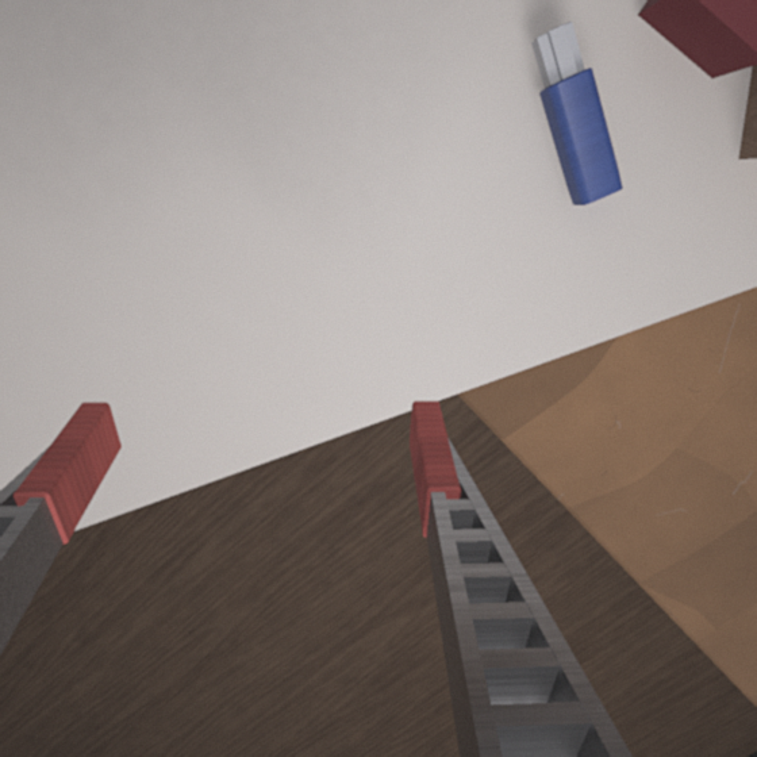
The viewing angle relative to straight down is 20°.
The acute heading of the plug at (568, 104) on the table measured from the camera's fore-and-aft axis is 22°.
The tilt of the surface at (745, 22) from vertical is 90°.
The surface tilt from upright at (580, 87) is 90°.
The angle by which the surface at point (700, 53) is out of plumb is 0°.
